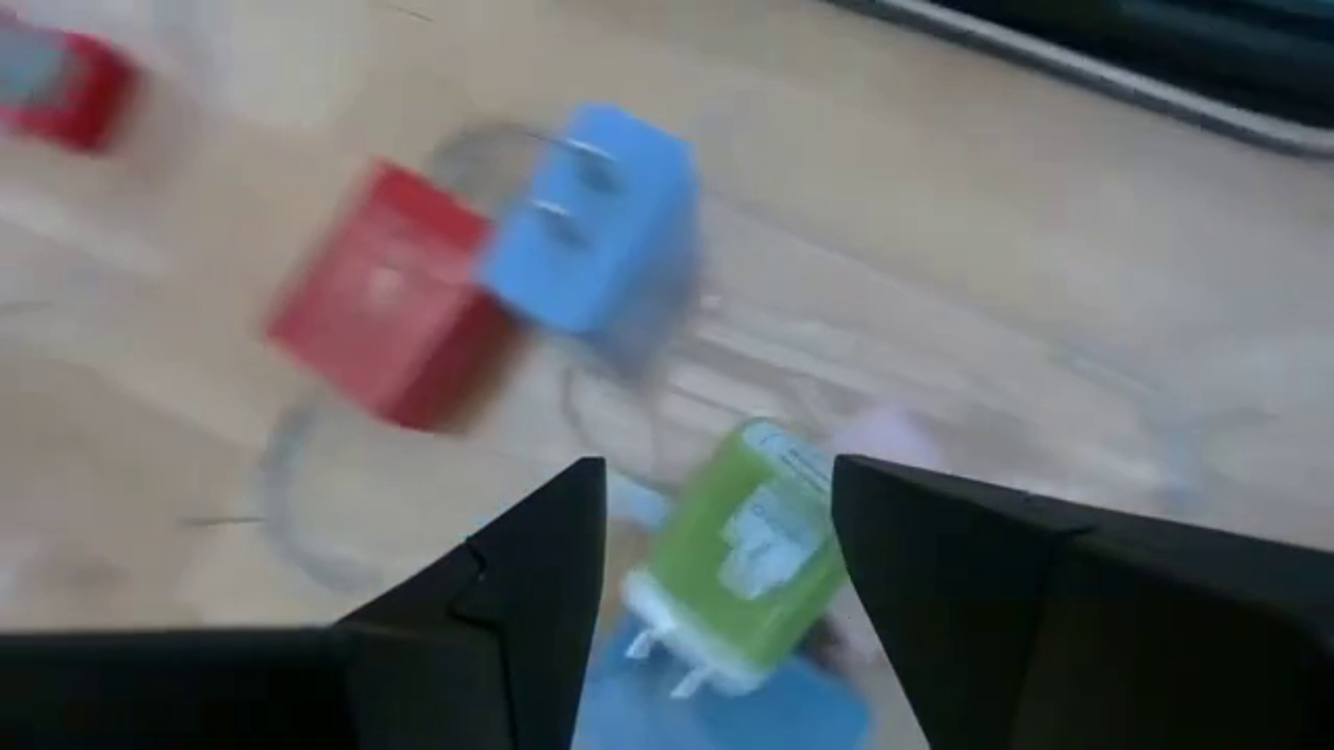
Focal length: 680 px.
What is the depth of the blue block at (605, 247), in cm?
13.9
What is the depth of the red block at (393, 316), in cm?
15.9
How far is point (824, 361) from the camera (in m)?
0.186
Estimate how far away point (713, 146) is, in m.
0.200
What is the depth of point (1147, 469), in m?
0.173
